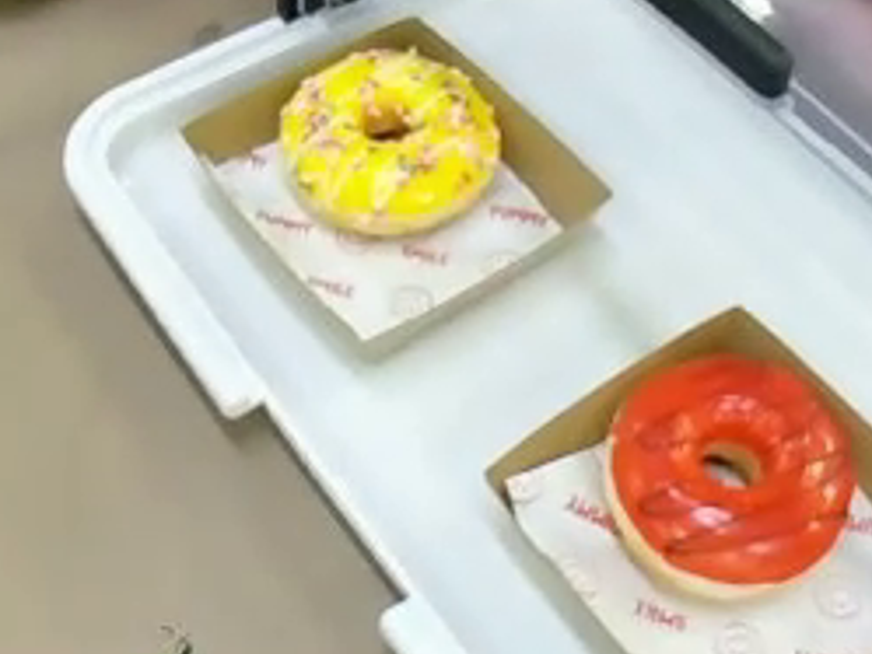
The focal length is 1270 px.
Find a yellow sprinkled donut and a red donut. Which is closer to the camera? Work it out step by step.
Yellow sprinkled donut: at (386, 134), depth: about 55.5 cm
Red donut: at (726, 459), depth: about 46.4 cm
Compare the depths: 46.4 < 55.5
Answer: red donut
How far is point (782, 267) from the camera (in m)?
0.547
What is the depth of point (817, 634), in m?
0.444
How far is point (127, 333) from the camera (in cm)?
50.7
